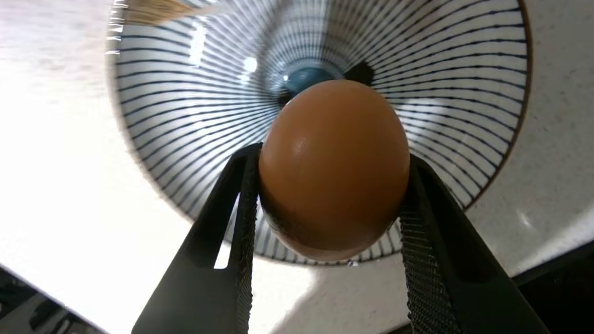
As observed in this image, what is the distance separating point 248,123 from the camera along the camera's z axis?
201 millimetres

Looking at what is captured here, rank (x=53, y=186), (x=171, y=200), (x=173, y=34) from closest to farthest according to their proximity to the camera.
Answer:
(x=173, y=34) → (x=171, y=200) → (x=53, y=186)

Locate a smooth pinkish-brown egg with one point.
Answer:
(333, 166)

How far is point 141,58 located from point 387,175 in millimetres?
132

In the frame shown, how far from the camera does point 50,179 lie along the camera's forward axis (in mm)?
240

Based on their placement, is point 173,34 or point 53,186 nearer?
point 173,34

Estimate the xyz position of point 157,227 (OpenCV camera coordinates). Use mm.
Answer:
(-93, 41, 252)

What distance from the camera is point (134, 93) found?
180 millimetres

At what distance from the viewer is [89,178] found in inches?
9.36

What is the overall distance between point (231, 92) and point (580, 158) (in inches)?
7.36

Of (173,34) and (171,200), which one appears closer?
(173,34)

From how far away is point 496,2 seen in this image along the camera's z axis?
15.0 cm

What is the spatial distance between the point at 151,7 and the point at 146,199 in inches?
4.78

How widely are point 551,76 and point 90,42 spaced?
0.748 feet

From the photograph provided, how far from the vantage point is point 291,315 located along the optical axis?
0.916 feet

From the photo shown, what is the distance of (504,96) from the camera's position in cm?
16.7

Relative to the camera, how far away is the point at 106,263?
0.275 m

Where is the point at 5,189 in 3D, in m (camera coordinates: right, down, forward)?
(-0.192, 0.014, 0.245)
